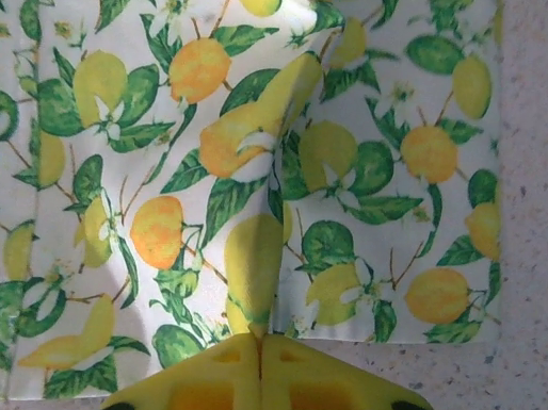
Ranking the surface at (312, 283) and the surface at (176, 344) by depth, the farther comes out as the surface at (312, 283).
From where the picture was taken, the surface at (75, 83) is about 14 cm away.
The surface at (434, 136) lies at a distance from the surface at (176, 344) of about 13 cm.
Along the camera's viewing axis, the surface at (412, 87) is 17 cm out.
